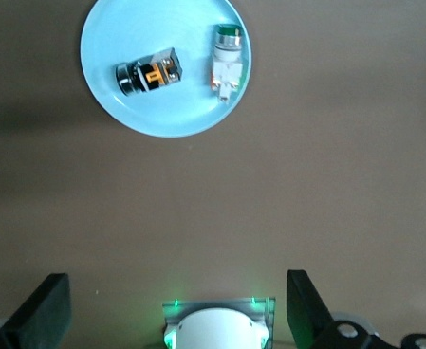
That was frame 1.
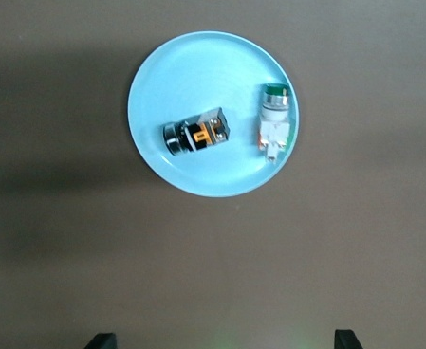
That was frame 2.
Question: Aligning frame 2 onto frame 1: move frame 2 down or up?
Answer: Up.

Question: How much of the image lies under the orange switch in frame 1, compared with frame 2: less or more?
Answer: More.

